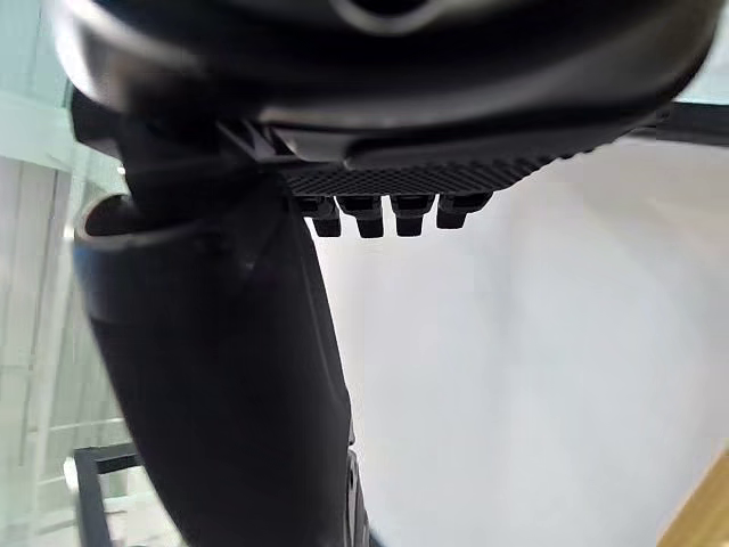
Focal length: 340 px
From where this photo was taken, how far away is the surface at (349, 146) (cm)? 5.9
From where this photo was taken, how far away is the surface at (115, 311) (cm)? 4.5
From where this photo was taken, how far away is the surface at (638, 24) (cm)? 4.5
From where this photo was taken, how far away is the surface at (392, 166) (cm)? 6.5
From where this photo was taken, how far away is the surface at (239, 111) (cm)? 5.1
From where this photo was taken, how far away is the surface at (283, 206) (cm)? 6.1
